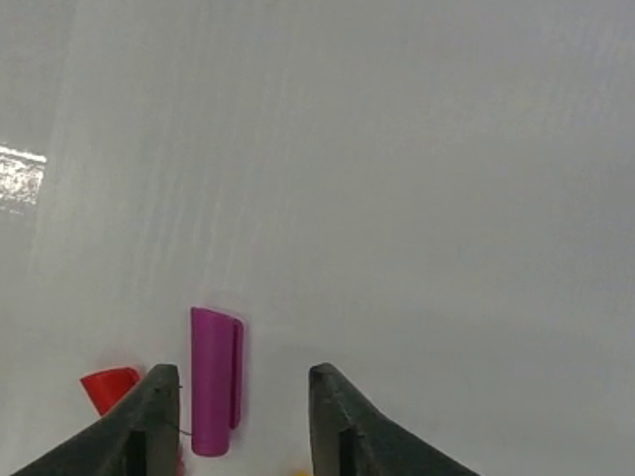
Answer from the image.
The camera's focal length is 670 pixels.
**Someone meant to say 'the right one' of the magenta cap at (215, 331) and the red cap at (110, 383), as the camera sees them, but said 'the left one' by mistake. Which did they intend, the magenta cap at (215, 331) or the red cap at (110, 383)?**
The magenta cap.

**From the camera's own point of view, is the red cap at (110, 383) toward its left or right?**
Left.

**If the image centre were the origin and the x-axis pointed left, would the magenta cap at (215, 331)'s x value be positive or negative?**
Positive.

